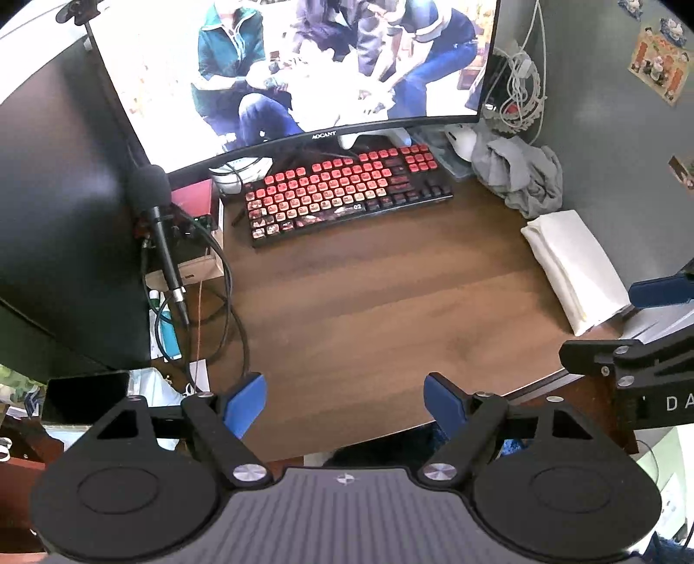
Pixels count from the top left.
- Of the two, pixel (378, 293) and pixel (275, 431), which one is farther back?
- pixel (378, 293)
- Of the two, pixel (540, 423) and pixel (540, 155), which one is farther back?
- pixel (540, 155)
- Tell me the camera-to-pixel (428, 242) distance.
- approximately 50 cm
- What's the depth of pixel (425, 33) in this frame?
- approximately 35 cm
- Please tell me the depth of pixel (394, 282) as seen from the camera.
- approximately 47 cm
